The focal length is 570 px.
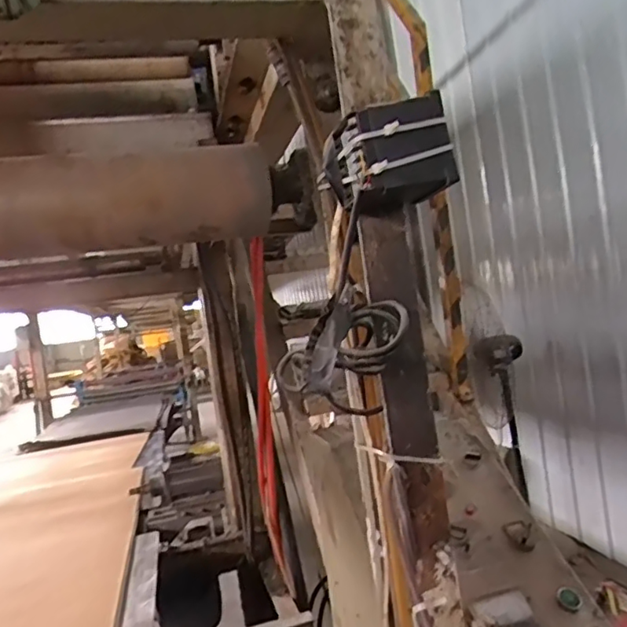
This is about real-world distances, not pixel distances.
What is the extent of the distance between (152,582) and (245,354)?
2.216ft

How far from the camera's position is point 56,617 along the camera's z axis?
1326mm

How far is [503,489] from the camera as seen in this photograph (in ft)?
2.825

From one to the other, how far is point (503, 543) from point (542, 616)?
0.103 m

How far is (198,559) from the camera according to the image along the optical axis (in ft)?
5.579

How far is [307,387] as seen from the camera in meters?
0.420

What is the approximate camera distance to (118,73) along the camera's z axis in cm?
119.2

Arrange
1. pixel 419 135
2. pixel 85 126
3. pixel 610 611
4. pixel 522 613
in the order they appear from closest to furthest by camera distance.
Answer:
pixel 419 135, pixel 522 613, pixel 85 126, pixel 610 611

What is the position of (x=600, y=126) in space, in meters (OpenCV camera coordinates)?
(1.244, -0.812, 2.449)

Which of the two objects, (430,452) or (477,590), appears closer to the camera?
(430,452)

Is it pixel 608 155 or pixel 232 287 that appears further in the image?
pixel 608 155

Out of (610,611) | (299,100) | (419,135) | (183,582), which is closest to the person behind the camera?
(419,135)

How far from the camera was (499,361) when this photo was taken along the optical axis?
2.827 meters

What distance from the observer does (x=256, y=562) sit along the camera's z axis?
5.613 ft

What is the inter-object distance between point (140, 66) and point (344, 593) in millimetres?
1093

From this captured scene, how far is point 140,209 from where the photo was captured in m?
0.539

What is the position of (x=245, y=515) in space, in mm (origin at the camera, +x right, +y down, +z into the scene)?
(-216, 639, 1794)

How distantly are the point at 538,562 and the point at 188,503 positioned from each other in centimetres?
149.4

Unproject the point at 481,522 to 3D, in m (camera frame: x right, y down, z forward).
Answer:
(0.239, 0.298, 0.804)

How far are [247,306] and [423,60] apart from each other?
914mm

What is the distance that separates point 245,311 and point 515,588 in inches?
47.06

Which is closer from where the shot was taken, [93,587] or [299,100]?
[299,100]

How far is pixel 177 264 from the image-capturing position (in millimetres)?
1921
